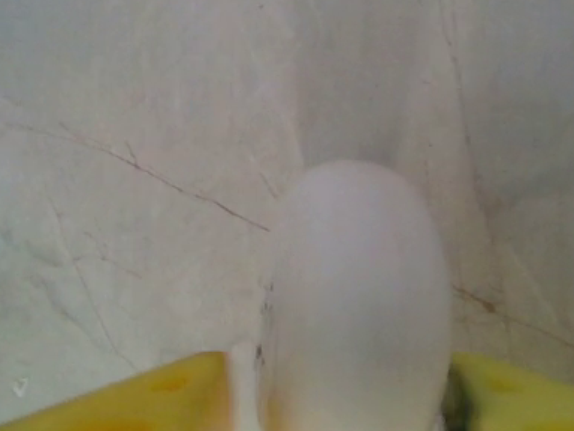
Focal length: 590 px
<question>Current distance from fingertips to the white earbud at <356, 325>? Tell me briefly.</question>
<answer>The Euclidean distance from the gripper fingertips to the white earbud at <356, 325> is 16 millimetres.</answer>
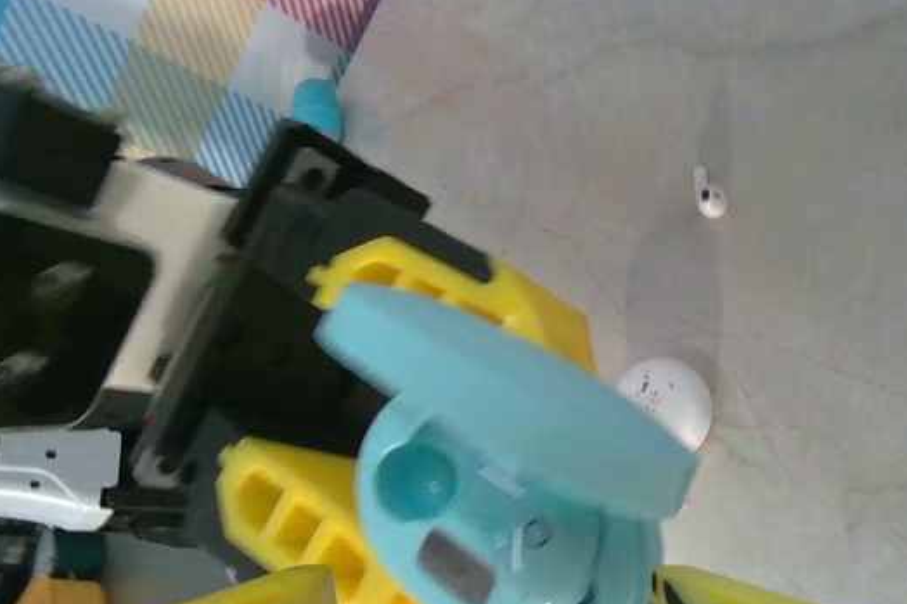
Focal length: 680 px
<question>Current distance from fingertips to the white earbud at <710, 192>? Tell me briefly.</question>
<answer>The Euclidean distance from the gripper fingertips to the white earbud at <710, 192> is 272 millimetres.</answer>
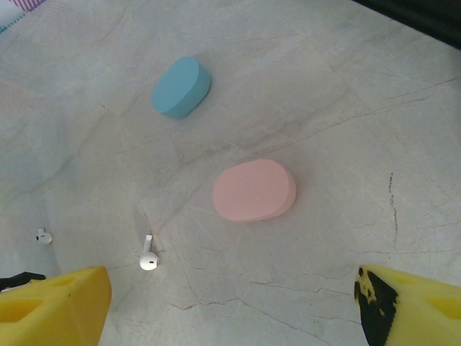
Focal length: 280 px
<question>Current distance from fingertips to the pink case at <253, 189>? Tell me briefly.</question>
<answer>The Euclidean distance from the gripper fingertips to the pink case at <253, 189> is 108 millimetres.</answer>
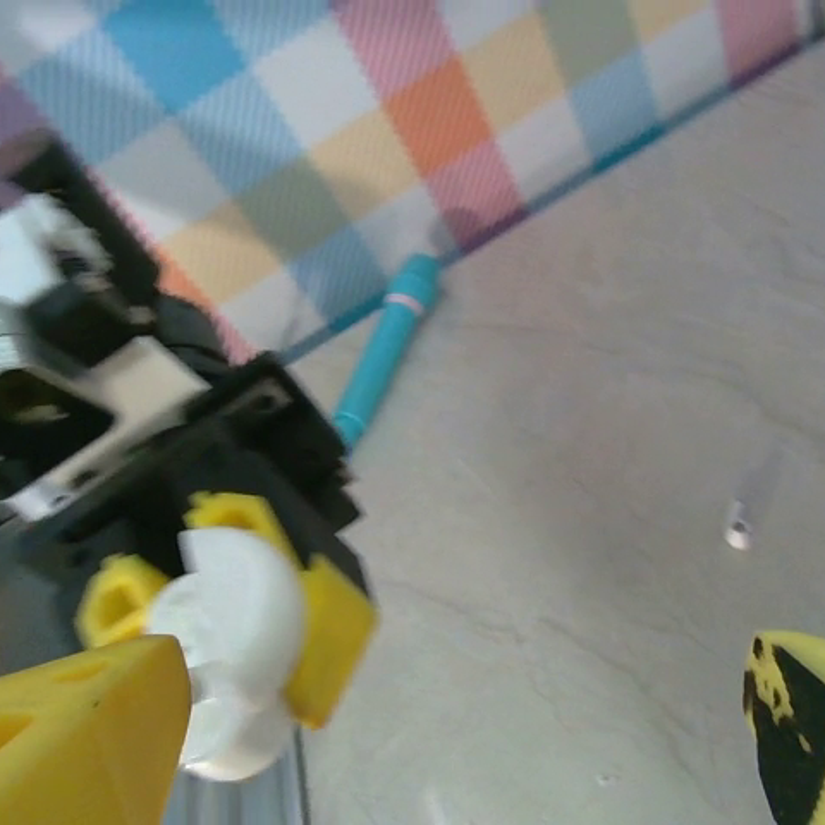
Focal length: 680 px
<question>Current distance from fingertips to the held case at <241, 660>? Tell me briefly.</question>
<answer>The Euclidean distance from the gripper fingertips to the held case at <241, 660> is 61 millimetres.</answer>
